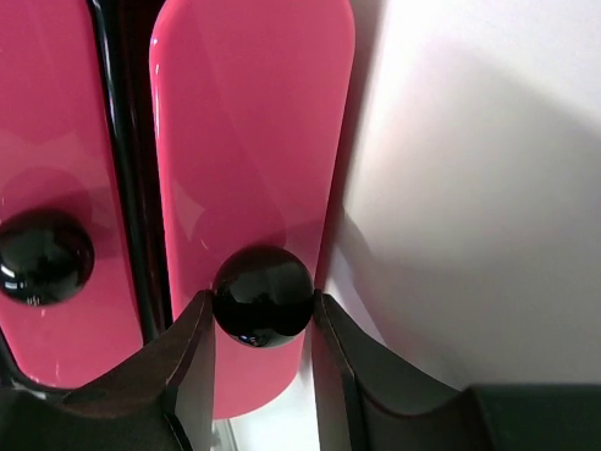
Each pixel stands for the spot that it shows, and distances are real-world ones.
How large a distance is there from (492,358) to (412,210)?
0.127 feet

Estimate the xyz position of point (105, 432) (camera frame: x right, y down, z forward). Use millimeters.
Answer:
(-19, 20, 45)

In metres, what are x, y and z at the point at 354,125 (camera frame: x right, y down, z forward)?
(0.016, -0.029, 0.140)

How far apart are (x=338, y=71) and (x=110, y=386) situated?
8.6 centimetres

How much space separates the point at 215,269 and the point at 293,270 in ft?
0.087

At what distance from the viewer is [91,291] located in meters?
0.173

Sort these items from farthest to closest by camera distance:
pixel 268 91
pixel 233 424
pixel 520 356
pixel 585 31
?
pixel 233 424, pixel 268 91, pixel 520 356, pixel 585 31

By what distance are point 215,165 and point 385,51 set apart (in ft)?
0.167

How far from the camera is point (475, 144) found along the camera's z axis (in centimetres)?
9.5

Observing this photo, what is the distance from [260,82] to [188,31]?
0.066ft

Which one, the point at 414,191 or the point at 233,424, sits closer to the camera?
the point at 414,191

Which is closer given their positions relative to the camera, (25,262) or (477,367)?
(477,367)

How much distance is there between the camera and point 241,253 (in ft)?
0.459

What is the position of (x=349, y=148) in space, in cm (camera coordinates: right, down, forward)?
(1.5, -2.3, 14.5)

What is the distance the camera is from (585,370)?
7.8cm

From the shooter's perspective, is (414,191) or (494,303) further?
(414,191)

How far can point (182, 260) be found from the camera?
14.2cm

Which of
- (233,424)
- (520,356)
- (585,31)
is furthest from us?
(233,424)

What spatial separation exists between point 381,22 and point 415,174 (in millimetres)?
38

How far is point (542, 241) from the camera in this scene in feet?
0.272

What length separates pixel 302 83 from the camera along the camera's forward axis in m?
0.117

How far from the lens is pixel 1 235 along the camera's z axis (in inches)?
5.33

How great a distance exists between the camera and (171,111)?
0.368 ft
